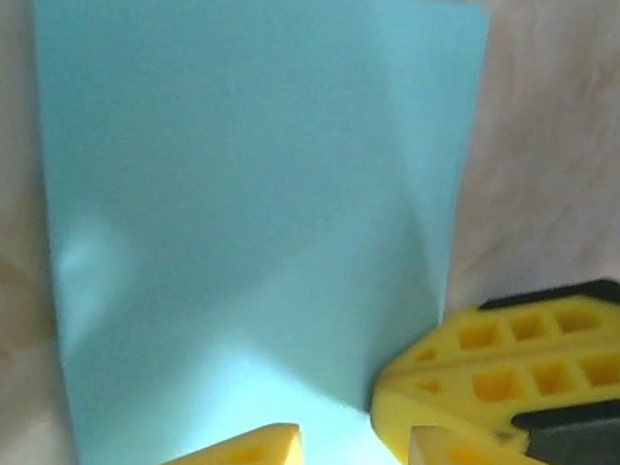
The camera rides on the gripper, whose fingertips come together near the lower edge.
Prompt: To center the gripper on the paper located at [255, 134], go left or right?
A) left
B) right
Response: A)

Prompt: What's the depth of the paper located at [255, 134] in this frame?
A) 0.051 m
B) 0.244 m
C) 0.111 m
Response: C)

